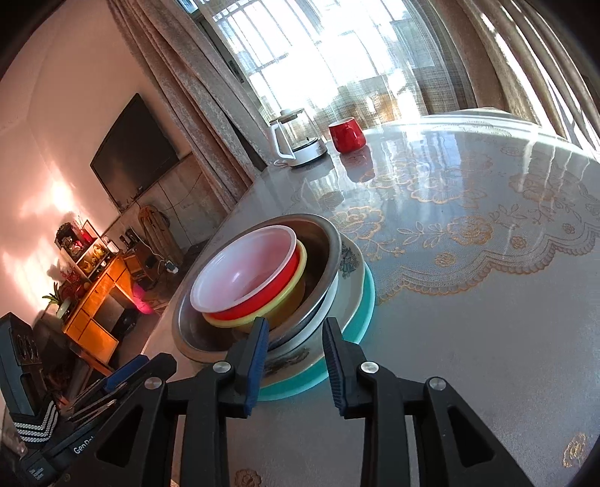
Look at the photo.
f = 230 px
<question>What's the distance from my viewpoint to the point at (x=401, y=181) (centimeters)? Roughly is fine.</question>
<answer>about 34 centimeters</answer>
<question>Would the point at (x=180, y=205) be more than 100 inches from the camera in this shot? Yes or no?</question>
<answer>no</answer>
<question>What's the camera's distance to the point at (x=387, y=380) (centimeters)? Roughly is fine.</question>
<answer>about 7 centimeters</answer>
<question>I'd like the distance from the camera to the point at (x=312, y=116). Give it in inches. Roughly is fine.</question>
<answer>about 37 inches</answer>
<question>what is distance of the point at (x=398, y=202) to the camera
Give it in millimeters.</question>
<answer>about 300 millimeters</answer>
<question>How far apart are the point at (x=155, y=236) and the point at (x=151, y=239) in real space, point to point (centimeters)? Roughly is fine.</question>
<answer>about 9 centimeters</answer>
